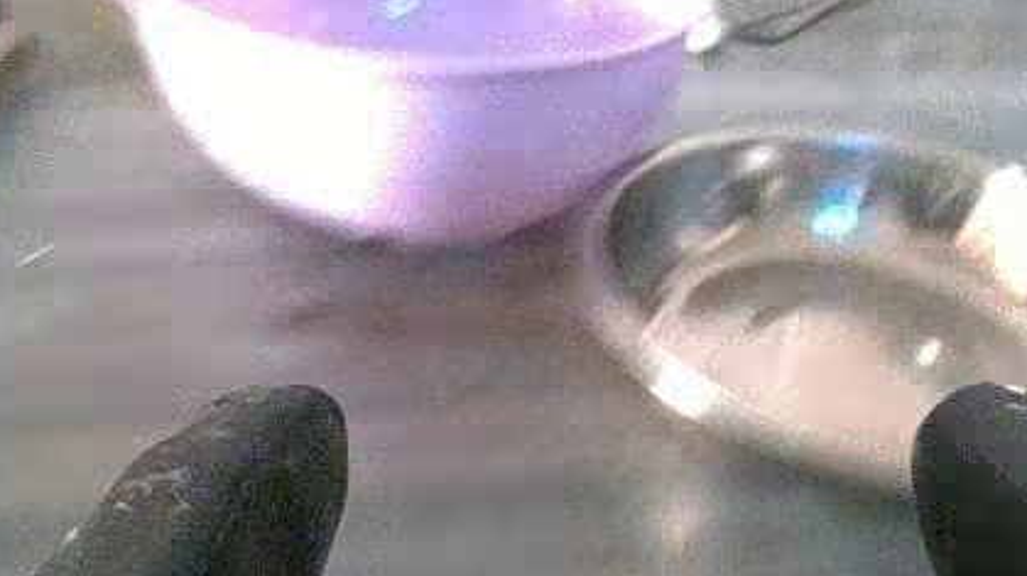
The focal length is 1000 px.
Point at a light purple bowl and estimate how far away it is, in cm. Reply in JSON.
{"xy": [425, 72], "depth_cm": 19.5}
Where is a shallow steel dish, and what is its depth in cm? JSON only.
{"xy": [800, 288], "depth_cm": 25.3}
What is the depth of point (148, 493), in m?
0.072
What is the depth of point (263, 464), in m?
0.079
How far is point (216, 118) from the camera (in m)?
0.222
